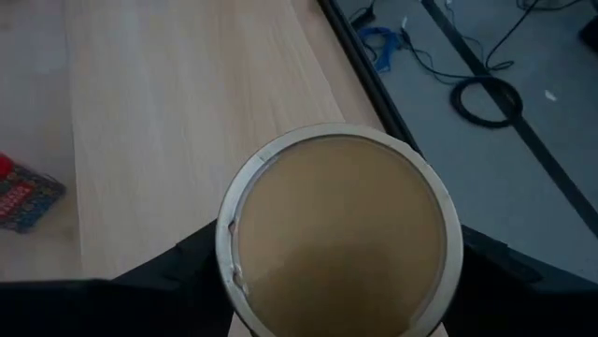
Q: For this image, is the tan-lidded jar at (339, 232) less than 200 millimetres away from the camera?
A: yes
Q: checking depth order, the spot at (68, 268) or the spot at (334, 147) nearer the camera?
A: the spot at (334, 147)
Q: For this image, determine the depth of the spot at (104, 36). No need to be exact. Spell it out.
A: two hundred sixty-four millimetres
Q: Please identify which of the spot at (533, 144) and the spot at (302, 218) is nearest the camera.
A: the spot at (302, 218)
